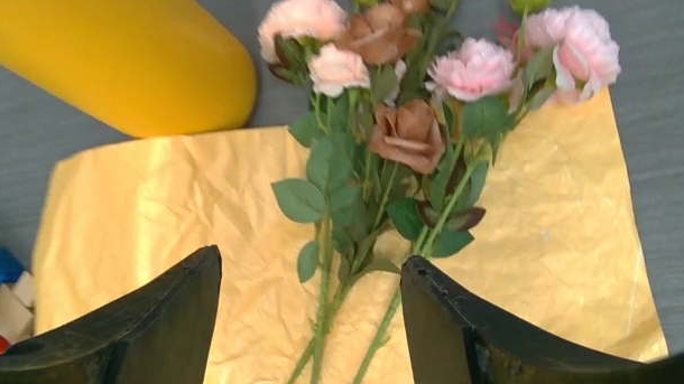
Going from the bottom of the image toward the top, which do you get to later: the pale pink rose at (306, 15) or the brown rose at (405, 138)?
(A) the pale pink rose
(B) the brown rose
A
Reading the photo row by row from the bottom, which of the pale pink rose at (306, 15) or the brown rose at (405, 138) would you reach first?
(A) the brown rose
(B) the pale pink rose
A
